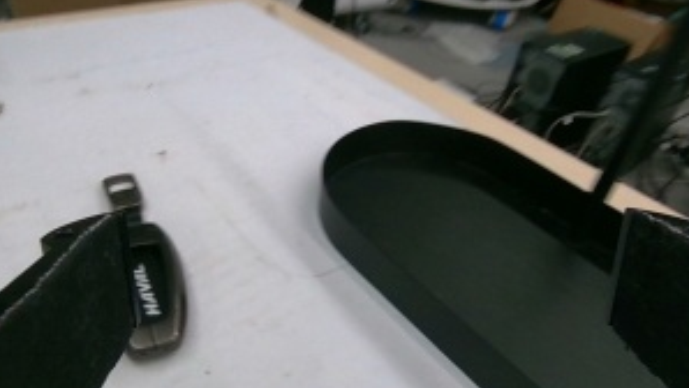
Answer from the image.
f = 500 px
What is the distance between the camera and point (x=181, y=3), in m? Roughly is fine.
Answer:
Approximately 0.69 meters.
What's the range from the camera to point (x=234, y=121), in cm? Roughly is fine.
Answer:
Roughly 42 centimeters.
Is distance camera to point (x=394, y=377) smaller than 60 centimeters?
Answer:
yep
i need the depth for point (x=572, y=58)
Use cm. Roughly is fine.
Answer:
155 centimeters, roughly.
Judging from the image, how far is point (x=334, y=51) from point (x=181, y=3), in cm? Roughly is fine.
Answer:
That's roughly 27 centimeters.
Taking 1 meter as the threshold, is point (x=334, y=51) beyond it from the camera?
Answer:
nope
